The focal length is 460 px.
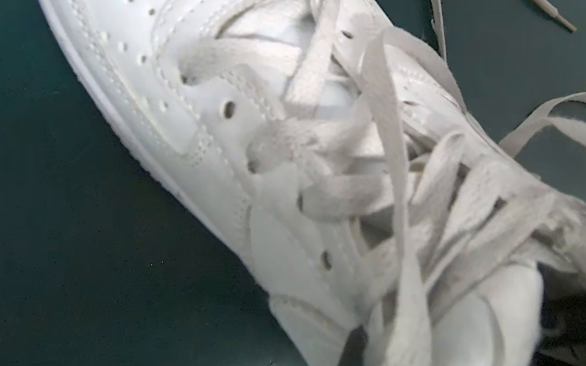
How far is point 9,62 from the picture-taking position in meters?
0.166

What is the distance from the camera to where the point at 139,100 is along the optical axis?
0.136 meters

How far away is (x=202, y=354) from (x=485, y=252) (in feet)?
0.375

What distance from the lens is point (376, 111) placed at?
104 millimetres

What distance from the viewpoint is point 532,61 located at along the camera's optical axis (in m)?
0.231

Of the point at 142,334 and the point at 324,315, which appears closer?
the point at 324,315

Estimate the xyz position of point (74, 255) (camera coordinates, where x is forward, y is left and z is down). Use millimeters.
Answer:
(165, 64, 19)

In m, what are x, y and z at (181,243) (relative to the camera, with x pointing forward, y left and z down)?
(0.173, 0.035, 0.018)

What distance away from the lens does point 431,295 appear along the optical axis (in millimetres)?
82

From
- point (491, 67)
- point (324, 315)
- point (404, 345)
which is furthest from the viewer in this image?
point (491, 67)

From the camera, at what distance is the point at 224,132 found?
0.122 m

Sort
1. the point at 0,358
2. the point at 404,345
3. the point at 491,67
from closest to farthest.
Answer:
1. the point at 404,345
2. the point at 0,358
3. the point at 491,67

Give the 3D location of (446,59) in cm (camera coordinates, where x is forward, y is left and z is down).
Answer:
(21.2, -7.6, -5.7)

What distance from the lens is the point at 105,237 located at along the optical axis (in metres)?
0.167

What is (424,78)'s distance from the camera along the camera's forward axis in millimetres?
114

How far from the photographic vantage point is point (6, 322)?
0.521 ft

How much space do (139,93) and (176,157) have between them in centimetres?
1.9

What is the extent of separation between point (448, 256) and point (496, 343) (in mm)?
15

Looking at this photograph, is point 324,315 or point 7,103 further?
point 7,103

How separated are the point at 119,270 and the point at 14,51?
0.074 m

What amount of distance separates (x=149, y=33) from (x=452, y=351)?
0.107 meters

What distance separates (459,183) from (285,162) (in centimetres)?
4.0

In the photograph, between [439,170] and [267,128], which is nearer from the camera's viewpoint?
[439,170]
